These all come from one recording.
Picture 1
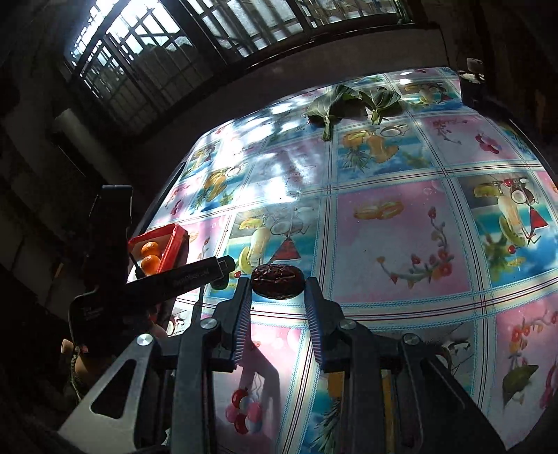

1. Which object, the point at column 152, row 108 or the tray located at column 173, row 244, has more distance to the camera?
That's the point at column 152, row 108.
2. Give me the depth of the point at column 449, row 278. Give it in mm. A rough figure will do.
Roughly 127 millimeters from the viewpoint.
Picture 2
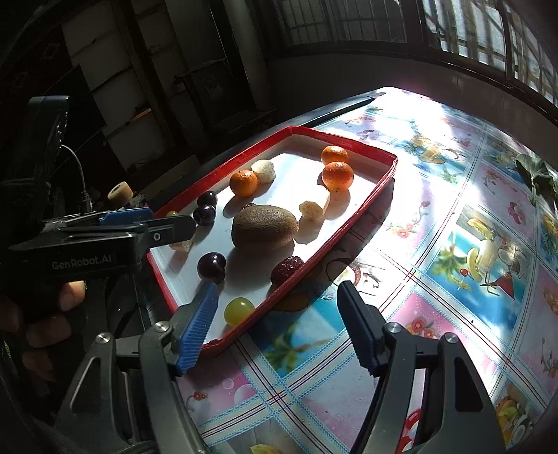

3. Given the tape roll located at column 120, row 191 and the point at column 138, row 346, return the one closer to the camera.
The point at column 138, row 346.
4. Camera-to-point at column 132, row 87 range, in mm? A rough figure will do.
About 1216 millimeters.
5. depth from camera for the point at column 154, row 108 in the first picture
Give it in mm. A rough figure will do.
The camera is 1352 millimeters from the point at column 154, row 108 in the first picture.
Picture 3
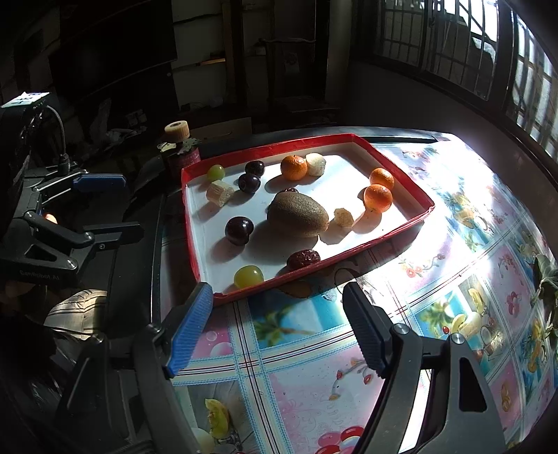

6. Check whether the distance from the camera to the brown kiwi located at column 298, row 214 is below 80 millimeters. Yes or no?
No
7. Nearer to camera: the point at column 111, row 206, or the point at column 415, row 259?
The point at column 415, row 259 is nearer.
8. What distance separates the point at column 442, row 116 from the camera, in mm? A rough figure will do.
That's 933 millimeters.
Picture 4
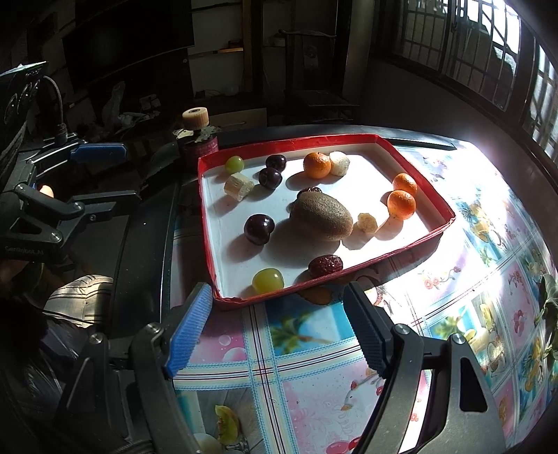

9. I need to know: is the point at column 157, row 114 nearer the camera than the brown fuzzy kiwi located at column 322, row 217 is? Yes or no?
No
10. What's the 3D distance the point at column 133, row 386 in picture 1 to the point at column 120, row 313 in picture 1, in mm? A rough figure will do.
Straight line: 76 millimeters.
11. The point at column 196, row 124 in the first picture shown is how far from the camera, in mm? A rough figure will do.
The point at column 196, row 124 in the first picture shown sits about 1362 millimeters away.
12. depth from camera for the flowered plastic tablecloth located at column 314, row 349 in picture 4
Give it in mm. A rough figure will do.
152 millimeters from the camera.
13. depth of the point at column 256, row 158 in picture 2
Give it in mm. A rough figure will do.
Its depth is about 325 millimeters.
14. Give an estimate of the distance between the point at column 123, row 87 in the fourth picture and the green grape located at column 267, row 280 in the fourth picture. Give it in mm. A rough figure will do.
Roughly 2098 millimeters.
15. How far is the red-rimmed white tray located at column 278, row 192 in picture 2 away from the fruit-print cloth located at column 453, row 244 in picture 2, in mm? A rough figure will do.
Close to 217 millimeters.
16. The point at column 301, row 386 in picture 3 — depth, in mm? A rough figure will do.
I'd estimate 135 millimeters.
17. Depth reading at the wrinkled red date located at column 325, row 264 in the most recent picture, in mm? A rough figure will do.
Its depth is about 177 millimeters.
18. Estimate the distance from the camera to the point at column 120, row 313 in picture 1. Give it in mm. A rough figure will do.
Looks like 97 millimeters.
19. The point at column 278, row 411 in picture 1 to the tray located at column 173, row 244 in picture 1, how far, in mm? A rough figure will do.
The distance is about 262 millimeters.
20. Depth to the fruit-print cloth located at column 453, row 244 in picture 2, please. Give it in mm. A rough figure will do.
Maybe 162 millimeters.
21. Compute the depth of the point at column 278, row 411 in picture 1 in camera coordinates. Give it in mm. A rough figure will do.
Maybe 126 millimeters.
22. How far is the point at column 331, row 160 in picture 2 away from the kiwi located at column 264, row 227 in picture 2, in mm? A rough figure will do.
~134 millimeters
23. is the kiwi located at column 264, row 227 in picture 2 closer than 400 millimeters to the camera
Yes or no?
Yes
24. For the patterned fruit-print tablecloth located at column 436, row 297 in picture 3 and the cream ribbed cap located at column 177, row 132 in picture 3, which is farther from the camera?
The farther one is the cream ribbed cap.
